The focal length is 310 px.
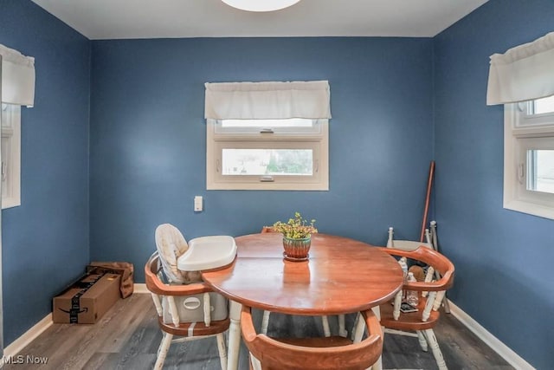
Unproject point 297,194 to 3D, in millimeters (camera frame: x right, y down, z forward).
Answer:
(195, 91, 3010)

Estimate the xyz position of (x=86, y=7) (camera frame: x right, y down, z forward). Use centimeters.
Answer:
(-146, -136, 239)

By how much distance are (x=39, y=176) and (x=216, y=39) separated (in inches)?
74.7

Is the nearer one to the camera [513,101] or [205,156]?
[513,101]

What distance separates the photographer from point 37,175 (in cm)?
238

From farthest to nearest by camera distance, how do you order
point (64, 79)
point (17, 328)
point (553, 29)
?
point (64, 79)
point (17, 328)
point (553, 29)

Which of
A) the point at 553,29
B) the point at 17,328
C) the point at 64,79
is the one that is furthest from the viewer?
the point at 64,79

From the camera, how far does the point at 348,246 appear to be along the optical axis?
7.12 ft

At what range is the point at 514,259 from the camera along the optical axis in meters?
2.06

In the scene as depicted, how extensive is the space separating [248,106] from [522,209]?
221cm

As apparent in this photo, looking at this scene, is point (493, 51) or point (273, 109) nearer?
point (493, 51)

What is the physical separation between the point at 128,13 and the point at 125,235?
6.41 feet

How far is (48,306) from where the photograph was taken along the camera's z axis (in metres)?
2.47

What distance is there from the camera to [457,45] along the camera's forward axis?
260 centimetres

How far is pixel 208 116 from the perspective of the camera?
2.90m

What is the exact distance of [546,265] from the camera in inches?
72.2

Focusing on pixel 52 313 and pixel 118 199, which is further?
pixel 118 199

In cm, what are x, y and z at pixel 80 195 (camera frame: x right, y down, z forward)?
(-183, 10, 291)

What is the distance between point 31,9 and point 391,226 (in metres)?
3.41

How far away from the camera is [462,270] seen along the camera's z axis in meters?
2.58

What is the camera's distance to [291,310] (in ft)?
4.30

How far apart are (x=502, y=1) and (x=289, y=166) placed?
6.52 feet

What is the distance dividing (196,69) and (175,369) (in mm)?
2470
